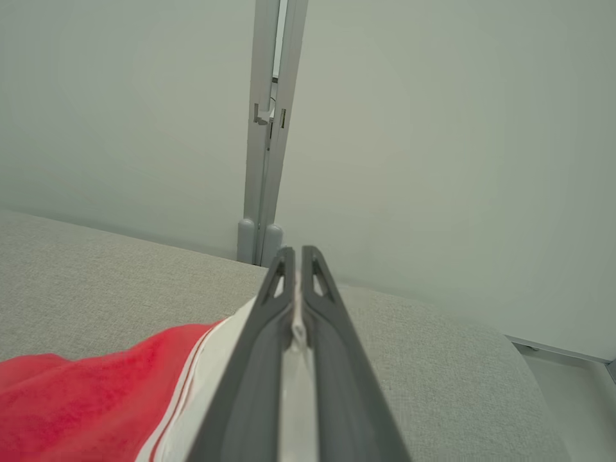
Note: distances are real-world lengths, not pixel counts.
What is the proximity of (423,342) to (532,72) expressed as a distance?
1.387ft

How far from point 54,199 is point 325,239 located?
650 millimetres

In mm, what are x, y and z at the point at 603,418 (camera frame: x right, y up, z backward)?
(734, -465, -795)

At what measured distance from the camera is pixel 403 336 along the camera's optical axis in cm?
38.1

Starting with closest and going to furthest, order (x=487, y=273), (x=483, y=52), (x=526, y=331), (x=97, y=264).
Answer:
1. (x=97, y=264)
2. (x=483, y=52)
3. (x=487, y=273)
4. (x=526, y=331)

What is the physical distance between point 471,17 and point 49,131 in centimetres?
78.0

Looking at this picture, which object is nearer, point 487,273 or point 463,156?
point 463,156

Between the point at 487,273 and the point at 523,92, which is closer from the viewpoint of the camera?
the point at 523,92

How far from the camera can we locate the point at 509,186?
0.58m

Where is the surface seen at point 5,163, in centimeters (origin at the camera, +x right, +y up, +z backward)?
(-69.3, 15.4, -66.1)

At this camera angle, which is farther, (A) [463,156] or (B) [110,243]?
(A) [463,156]

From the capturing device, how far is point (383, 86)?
507mm

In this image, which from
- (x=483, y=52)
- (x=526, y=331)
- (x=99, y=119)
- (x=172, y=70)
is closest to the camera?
(x=483, y=52)

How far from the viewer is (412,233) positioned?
665 mm

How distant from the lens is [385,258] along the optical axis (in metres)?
0.71

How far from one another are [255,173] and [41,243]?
0.37 meters

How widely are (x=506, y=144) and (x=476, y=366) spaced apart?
0.37 metres

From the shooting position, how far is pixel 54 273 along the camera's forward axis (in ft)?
1.09

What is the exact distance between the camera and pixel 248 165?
61.3 cm

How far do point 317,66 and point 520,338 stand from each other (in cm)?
79.3

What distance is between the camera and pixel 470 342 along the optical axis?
1.320 feet

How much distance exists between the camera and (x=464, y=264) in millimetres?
696

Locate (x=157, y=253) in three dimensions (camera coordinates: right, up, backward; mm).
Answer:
(-193, -29, -395)
